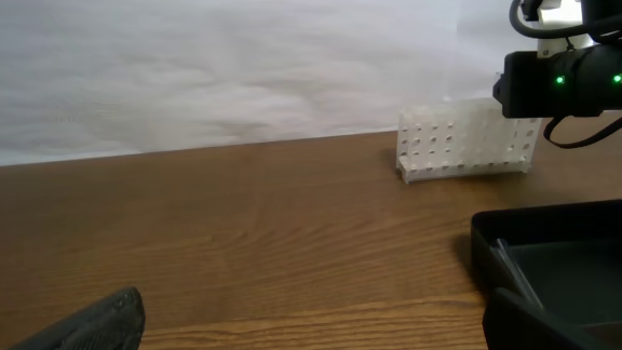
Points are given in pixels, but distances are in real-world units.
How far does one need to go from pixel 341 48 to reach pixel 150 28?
29.8cm

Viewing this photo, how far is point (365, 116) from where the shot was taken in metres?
0.632

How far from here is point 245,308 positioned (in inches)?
12.26

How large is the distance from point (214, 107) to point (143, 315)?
0.540m

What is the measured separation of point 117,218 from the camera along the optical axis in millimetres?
452

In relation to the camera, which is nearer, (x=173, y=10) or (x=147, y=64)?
(x=173, y=10)

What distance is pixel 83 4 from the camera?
514 millimetres

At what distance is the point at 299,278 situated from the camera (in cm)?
34.0

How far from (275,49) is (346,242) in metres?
0.344

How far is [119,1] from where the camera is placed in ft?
1.693

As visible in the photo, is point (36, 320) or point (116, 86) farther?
point (116, 86)

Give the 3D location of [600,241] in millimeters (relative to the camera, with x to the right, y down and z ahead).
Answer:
(297, 68, 354)

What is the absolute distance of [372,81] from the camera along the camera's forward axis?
23.73 inches

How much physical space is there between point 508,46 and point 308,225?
1.549 ft

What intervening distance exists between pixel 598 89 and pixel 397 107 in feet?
1.174

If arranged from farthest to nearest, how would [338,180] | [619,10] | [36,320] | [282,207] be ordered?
[338,180], [282,207], [36,320], [619,10]

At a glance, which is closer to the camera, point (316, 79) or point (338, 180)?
point (338, 180)

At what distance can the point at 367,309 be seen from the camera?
30.2 cm

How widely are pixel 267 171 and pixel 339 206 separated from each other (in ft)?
0.492

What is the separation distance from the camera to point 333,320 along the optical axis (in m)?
0.295

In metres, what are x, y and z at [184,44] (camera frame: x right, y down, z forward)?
(-0.199, -0.204, 0.551)

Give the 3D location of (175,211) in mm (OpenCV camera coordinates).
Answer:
(-178, 48, 459)

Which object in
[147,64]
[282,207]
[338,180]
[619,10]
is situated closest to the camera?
[619,10]
